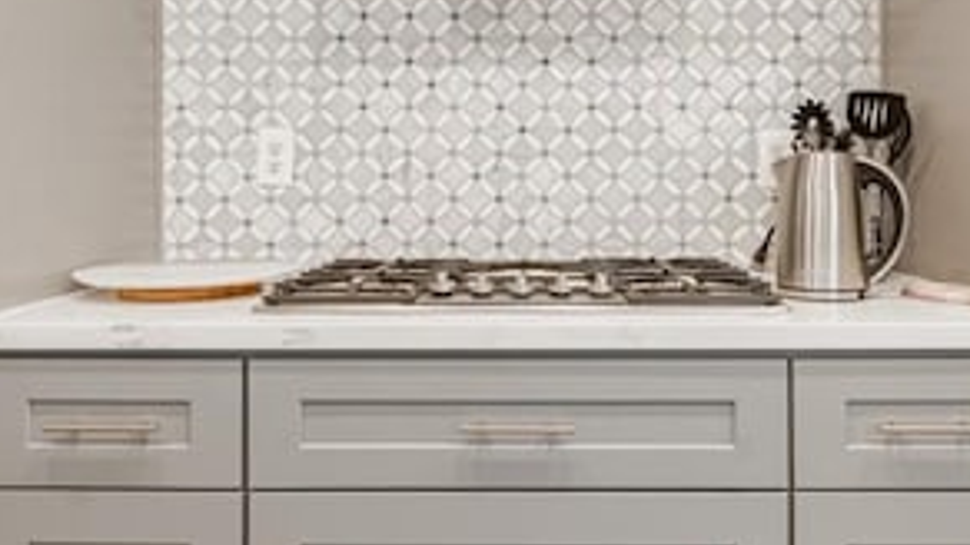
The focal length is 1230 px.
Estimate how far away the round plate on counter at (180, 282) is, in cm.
191.2
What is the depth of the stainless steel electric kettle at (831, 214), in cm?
191.5
